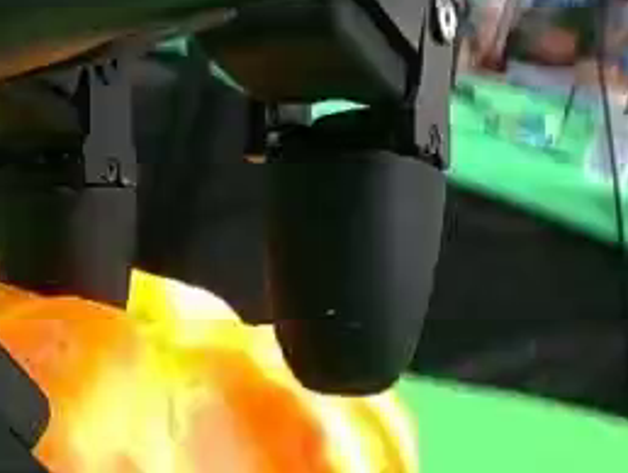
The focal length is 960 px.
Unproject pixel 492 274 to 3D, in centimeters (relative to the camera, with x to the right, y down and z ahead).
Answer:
(16.3, 3.5, 87.6)

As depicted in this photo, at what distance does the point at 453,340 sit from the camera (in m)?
0.890

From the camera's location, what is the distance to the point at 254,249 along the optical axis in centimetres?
89.4

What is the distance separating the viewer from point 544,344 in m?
0.888

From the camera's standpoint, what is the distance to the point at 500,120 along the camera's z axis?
1066 millimetres

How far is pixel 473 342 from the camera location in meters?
0.890

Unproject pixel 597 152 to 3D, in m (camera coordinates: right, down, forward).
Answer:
(0.262, -0.078, 0.889)

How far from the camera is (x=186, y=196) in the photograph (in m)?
0.887

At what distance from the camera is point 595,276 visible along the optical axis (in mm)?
874

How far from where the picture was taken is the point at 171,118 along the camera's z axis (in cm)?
87.2

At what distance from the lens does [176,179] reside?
2.903ft
